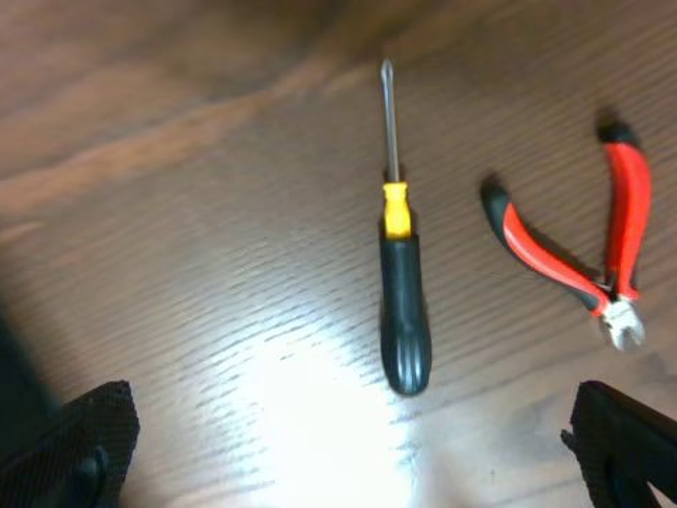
> What depth does the camera see the surface at (435,332) at? Tell me briefly.
0.224 meters or so.
> Can you tell how far the surface at (542,256) is from the camera? Tell me briefly.
The camera is 0.203 meters from the surface at (542,256).
> What is the distance between the camera and the surface at (540,181)? Tell me briefly.
Looks like 0.208 meters.
